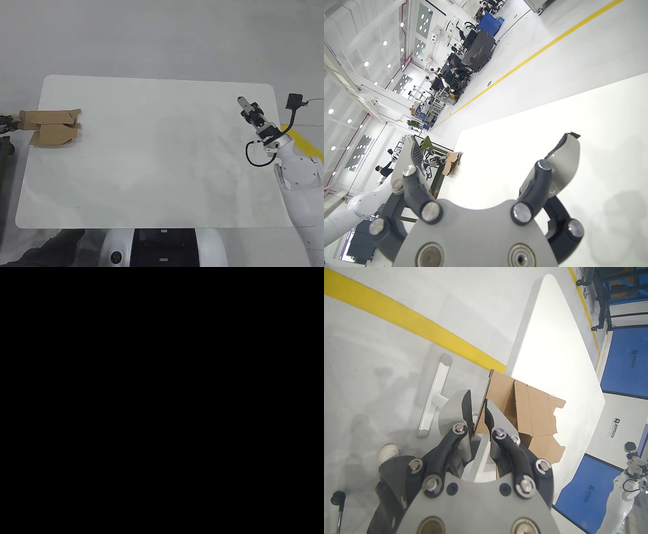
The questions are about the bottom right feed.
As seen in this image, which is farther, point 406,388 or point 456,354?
point 456,354

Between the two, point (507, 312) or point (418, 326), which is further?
point (507, 312)

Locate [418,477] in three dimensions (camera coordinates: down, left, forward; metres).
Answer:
(0.041, 0.036, 0.062)

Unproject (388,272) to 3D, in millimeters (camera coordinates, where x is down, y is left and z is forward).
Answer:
(-560, 421, 463)

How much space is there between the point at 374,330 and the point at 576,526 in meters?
4.394

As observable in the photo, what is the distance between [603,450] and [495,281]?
11.290 feet

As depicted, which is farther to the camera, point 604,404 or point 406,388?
point 604,404

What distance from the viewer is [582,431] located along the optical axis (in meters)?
0.578

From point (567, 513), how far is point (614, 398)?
9.012 ft

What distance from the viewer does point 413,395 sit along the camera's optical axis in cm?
64.2

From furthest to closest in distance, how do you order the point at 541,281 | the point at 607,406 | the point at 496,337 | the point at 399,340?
the point at 607,406 → the point at 496,337 → the point at 399,340 → the point at 541,281

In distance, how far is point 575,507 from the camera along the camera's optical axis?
8.386ft

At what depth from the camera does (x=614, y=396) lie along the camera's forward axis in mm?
2574

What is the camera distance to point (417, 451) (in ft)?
2.346

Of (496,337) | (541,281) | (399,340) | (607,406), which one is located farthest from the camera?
(607,406)

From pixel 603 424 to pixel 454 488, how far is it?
3.616 meters

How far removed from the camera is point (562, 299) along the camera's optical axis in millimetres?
206

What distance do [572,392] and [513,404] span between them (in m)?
0.262

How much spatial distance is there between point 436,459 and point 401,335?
2.301 feet

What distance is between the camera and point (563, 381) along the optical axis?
28.7 centimetres

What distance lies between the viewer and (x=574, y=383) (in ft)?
1.104

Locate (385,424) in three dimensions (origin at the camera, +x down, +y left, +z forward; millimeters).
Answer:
(120, 512, 586)

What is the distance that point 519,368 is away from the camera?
0.180m
